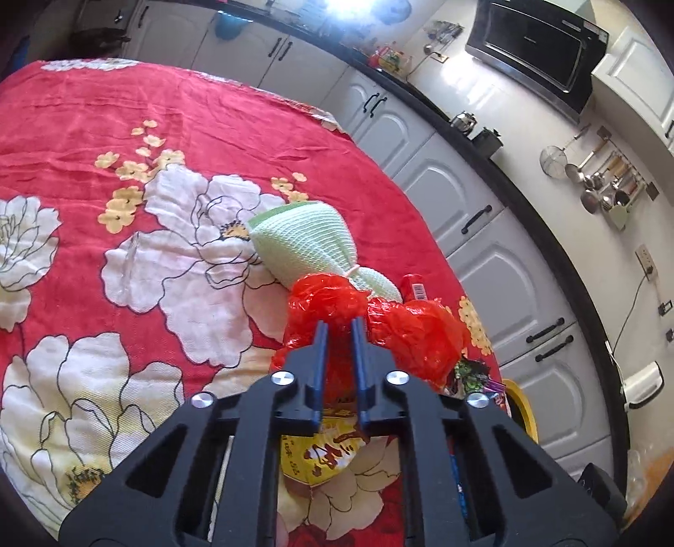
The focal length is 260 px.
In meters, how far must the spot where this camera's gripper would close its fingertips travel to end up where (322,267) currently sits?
0.056

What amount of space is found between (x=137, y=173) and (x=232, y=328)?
5.73 inches

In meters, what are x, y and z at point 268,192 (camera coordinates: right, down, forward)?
(-0.065, -0.071, 0.233)

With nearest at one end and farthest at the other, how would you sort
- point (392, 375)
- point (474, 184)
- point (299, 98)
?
point (392, 375) → point (474, 184) → point (299, 98)

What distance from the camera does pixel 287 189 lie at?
0.256 m

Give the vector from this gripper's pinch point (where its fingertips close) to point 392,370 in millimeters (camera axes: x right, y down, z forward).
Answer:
(20, 1, -46)

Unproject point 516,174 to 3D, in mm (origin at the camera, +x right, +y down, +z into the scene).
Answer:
(918, -478, 1029)

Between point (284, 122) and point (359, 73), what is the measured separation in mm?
1161

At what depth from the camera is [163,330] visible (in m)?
0.112

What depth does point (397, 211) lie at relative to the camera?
1.222 feet

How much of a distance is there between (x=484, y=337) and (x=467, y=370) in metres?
0.122

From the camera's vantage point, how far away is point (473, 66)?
1117mm

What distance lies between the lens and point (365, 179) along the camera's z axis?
37.5 centimetres

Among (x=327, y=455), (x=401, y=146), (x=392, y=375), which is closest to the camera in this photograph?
(x=392, y=375)

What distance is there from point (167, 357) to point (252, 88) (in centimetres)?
51.1

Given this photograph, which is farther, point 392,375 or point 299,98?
point 299,98

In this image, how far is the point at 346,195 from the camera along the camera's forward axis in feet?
1.044

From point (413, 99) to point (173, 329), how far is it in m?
1.108

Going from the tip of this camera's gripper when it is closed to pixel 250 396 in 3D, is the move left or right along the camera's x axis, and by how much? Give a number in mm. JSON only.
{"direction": "left", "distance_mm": 25}

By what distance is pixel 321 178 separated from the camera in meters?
0.309

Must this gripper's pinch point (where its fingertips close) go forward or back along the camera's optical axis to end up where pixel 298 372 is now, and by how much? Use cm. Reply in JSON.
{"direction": "back", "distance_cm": 4.6}

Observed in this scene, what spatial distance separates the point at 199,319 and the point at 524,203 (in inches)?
30.45

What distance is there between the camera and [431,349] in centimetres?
13.1

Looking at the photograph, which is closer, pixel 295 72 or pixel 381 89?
pixel 381 89

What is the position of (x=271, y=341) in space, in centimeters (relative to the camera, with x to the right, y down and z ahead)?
(-4.0, 4.5, 15.2)

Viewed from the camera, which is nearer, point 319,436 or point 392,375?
point 392,375

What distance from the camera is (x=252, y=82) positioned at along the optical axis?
108.8cm
